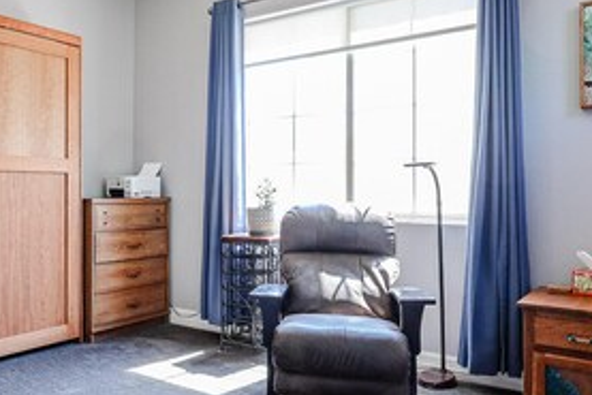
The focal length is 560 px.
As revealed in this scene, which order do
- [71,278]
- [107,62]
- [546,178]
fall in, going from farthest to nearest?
1. [107,62]
2. [71,278]
3. [546,178]

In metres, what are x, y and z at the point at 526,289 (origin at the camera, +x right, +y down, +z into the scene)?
(1.16, 0.47, 3.09)

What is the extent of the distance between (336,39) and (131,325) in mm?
2641

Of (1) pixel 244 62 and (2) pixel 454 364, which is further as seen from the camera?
(1) pixel 244 62

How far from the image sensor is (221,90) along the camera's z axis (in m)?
4.09

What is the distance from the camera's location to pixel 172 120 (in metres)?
4.53

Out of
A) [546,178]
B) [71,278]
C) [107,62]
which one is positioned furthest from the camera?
[107,62]

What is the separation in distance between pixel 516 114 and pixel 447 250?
0.86m

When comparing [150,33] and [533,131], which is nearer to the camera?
[533,131]

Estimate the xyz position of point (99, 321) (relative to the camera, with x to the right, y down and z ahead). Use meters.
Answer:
(-1.44, 0.89, 3.88)

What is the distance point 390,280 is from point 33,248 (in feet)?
7.37

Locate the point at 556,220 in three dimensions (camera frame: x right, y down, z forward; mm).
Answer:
(1316, 119, 3116)

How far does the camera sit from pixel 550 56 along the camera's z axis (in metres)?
3.13

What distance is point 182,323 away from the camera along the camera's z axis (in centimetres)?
447

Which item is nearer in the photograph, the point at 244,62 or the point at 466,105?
the point at 466,105

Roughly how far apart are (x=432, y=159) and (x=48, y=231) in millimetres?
2522

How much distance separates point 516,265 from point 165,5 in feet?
11.0

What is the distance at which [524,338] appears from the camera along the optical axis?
266 cm

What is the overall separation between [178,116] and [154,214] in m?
0.84

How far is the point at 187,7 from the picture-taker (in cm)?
446

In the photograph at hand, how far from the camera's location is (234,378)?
10.6ft

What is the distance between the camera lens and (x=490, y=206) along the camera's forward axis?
314 cm

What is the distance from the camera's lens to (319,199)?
3962mm
